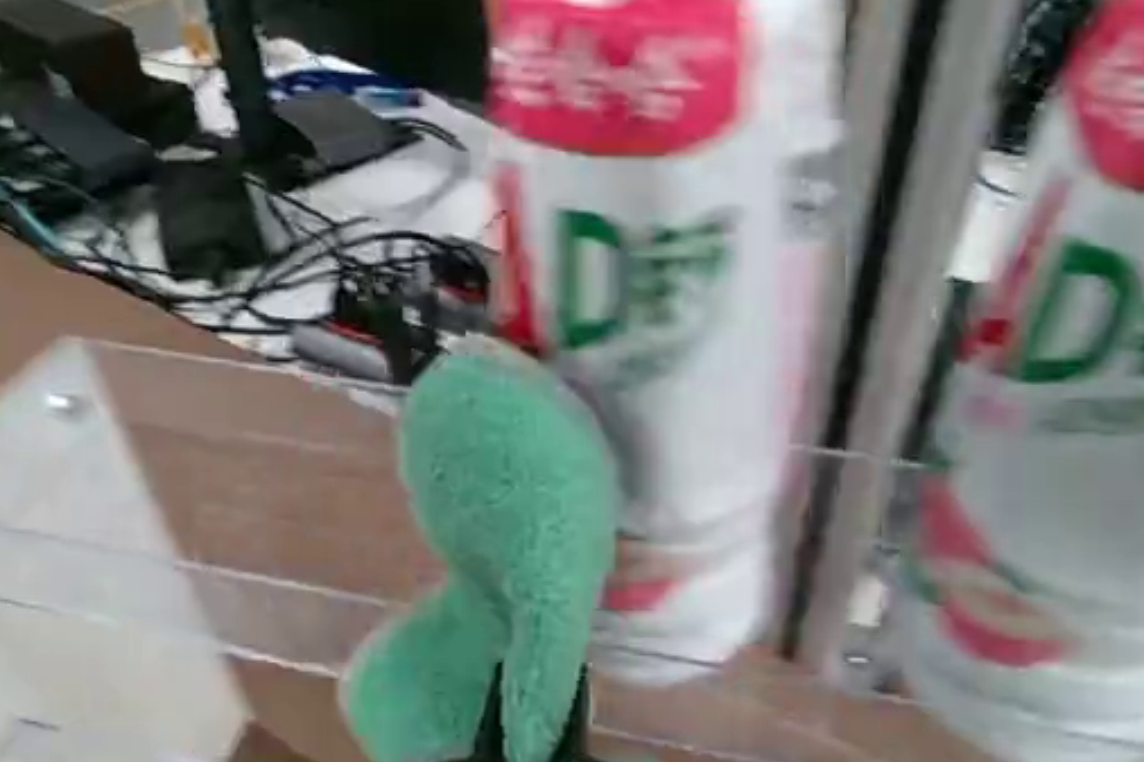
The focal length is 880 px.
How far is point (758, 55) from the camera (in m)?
0.127
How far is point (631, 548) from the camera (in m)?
0.176
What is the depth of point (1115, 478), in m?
0.145
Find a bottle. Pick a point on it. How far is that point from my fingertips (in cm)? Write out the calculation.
Where the fingertips would meet: at (547, 701), depth ~ 15.6 cm
Bottle: at (665, 57), depth ~ 12.3 cm
Forward = object depth - fingertip depth = 12.3 - 15.6 = -3.3 cm
Right of the fingertips ~ 1.8 cm
Down from the fingertips ~ -10.2 cm
Straight-line distance = sqrt(forward**2 + right**2 + down**2) = sqrt((-3.3)**2 + 1.8**2 + (-10.2)**2) = 10.9 cm
